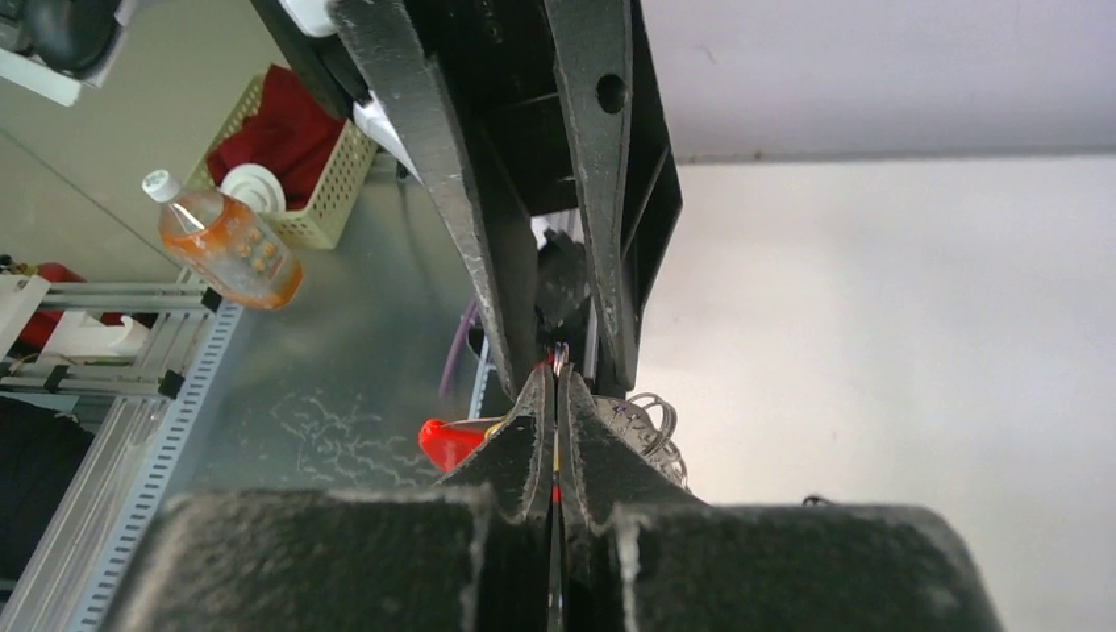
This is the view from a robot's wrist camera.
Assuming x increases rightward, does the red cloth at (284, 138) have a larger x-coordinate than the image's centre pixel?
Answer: no
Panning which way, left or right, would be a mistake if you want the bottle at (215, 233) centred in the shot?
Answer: right
